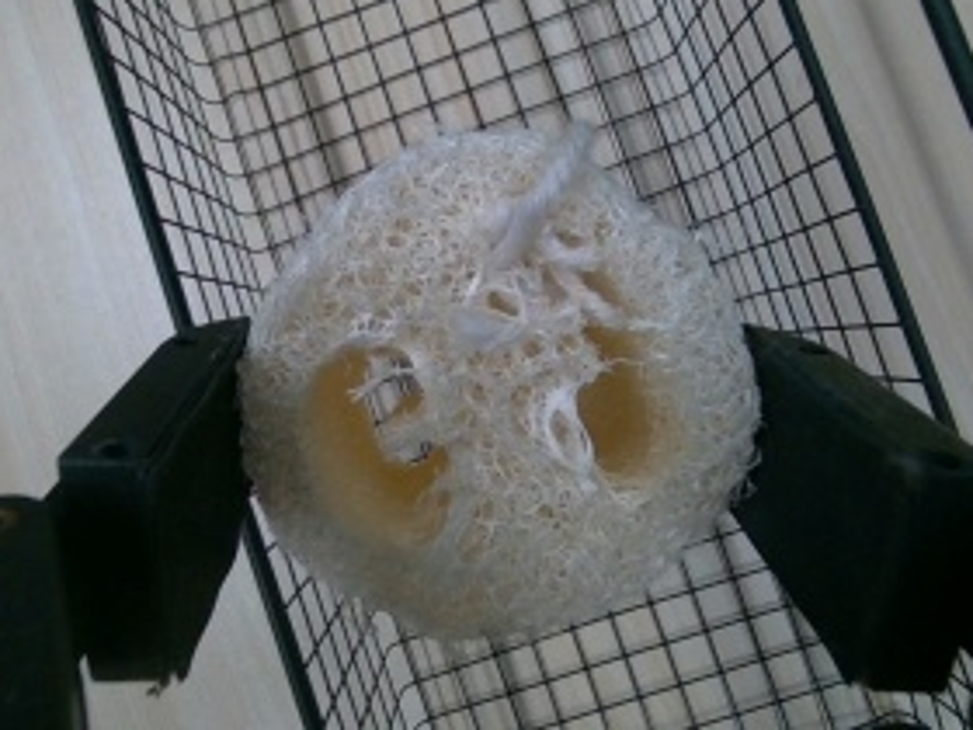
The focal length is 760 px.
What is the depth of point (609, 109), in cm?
23.7
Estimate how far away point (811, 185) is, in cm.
22.8
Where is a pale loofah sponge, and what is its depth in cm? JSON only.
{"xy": [498, 387], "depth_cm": 7.8}
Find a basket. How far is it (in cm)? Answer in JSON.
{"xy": [314, 26], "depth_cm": 24.8}
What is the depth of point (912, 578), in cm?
6.6
